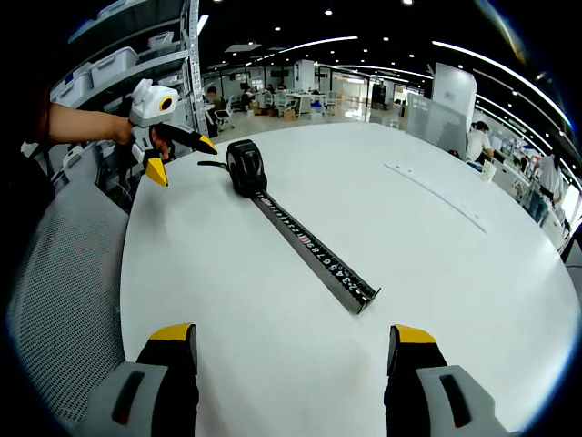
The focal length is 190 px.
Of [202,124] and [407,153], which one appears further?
[202,124]

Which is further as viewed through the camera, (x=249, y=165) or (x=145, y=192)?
(x=145, y=192)

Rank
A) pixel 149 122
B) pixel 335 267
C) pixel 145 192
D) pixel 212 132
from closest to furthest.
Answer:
pixel 335 267, pixel 149 122, pixel 145 192, pixel 212 132

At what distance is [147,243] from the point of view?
0.23 metres

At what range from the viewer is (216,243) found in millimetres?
230

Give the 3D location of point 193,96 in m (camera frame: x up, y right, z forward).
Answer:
(0.702, -0.514, 0.711)

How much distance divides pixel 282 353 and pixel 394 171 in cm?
42.2

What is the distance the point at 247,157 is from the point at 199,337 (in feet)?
0.81

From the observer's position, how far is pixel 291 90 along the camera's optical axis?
4183 millimetres

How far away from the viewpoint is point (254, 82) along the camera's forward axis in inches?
174.93

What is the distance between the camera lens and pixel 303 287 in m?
0.18

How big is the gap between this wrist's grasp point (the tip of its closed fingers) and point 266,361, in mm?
50

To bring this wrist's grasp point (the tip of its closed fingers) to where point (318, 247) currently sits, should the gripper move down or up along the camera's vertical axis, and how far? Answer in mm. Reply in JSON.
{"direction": "up", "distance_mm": 46}

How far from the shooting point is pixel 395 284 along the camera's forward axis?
0.18m

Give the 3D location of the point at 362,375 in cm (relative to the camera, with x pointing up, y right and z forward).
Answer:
(-11.6, 5.7, 11.8)

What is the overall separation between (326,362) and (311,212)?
0.19 m

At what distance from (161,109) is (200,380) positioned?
0.37m

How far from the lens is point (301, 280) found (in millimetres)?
190

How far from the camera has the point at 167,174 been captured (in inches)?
16.50

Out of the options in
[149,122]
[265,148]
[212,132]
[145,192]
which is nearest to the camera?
[149,122]

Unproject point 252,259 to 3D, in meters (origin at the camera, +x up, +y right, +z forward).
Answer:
(-0.029, -0.045, 0.211)

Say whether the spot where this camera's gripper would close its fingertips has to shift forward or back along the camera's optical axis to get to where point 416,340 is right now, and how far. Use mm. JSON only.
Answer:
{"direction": "back", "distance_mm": 47}

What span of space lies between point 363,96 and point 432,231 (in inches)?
230.55

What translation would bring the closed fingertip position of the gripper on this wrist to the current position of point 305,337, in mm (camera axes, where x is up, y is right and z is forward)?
(-27, 6, 22)

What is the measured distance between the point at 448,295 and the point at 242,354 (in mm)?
228

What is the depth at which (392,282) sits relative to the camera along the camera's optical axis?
0.600 feet

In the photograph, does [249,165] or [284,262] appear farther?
[249,165]
